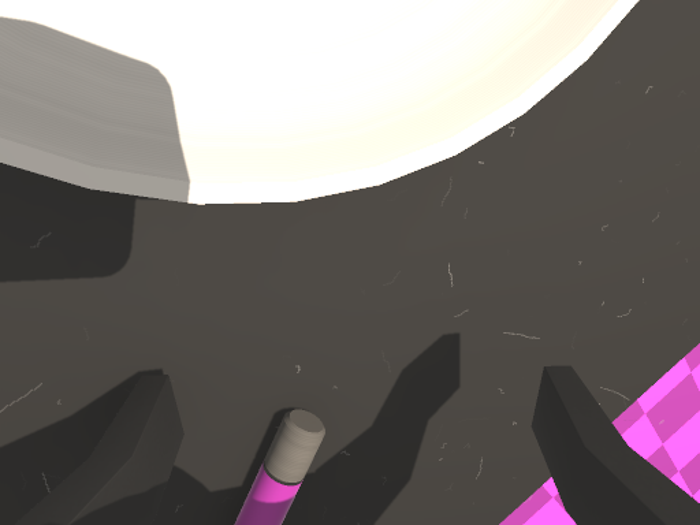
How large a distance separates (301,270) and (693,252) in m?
0.123

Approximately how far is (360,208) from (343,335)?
32 millimetres

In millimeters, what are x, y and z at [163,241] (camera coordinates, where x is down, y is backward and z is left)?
(-4, -102, 37)

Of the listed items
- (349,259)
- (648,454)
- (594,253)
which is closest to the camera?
(349,259)

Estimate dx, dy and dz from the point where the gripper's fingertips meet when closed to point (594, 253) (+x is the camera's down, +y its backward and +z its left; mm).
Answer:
(-33, -31, -67)

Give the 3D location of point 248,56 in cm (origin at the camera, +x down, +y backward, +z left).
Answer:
(-3.4, -8.4, 1.7)

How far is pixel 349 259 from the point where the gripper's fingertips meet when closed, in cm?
3.2

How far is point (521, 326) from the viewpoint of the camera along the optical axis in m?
0.143

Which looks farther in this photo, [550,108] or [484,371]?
[484,371]

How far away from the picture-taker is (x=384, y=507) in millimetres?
151

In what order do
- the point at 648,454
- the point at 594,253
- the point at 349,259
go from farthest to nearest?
the point at 648,454 → the point at 594,253 → the point at 349,259

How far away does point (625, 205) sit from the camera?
0.140 metres

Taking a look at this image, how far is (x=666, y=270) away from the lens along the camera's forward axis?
6.11 inches

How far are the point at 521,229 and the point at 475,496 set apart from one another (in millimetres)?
89

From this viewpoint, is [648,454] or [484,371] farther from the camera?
[648,454]

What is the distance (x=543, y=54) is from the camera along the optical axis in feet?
0.280

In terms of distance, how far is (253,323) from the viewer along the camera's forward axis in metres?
0.115

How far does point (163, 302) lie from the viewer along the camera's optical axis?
10.7 cm

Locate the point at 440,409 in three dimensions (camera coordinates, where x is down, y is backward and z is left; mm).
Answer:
(41, -144, -26)

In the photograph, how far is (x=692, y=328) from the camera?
0.170m

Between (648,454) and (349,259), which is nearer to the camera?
(349,259)

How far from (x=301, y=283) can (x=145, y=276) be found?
0.108 ft

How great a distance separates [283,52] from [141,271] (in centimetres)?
5.1

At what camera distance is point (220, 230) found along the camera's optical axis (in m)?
0.105

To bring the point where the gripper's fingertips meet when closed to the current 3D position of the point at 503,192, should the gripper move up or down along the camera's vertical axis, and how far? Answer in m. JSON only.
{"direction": "up", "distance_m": 0.048}
